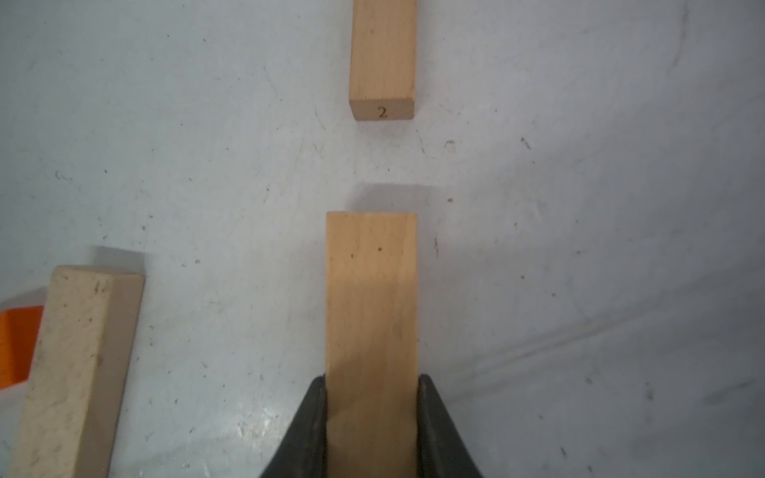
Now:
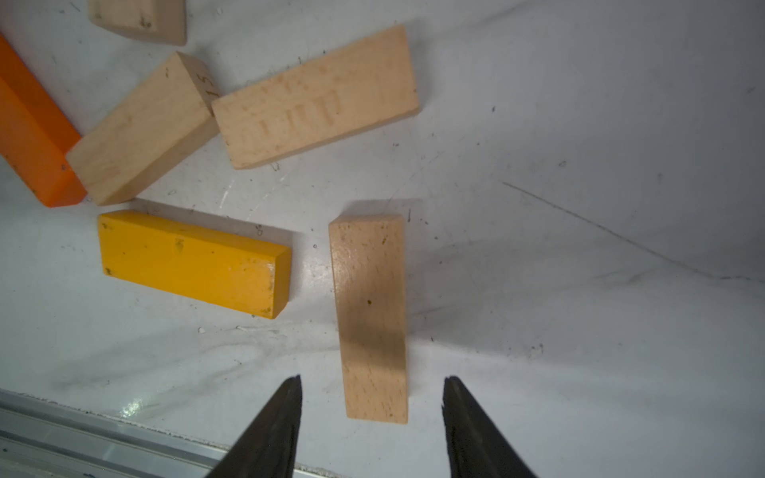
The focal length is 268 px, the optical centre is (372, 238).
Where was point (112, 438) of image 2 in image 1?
out of view
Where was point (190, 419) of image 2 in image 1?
out of view
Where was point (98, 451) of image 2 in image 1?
out of view
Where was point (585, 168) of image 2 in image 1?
out of view
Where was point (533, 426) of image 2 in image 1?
out of view
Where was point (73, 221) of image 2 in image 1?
out of view
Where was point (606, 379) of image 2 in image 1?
out of view
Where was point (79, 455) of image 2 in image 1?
out of view
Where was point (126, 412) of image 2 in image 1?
out of view
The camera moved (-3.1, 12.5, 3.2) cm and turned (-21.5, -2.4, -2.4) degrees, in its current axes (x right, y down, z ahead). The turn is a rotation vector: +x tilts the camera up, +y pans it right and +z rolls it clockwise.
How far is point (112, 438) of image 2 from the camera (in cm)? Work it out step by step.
In image 1: out of view, so can't triangulate
Depth by eye ≈ 18.4 cm
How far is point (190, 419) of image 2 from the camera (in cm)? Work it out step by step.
In image 1: out of view, so can't triangulate
Depth by eye ≈ 16.5 cm
